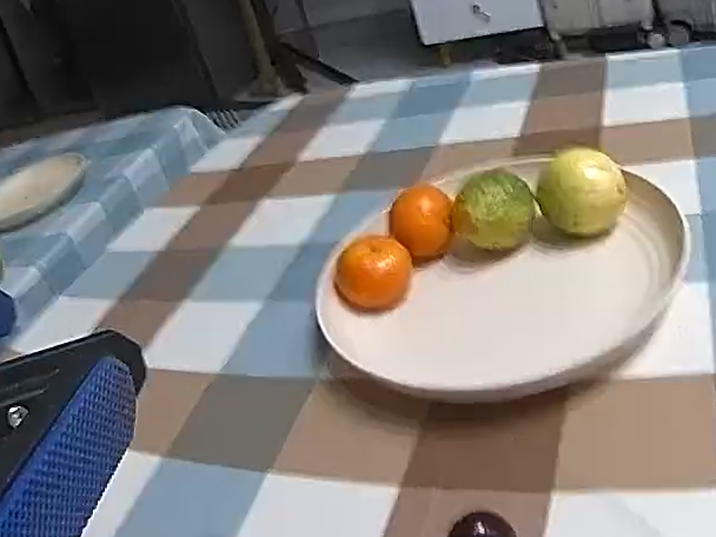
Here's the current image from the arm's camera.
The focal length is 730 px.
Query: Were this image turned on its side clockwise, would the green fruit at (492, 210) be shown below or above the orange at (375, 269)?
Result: Below.
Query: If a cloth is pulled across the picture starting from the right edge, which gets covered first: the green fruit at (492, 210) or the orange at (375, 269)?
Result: The green fruit.
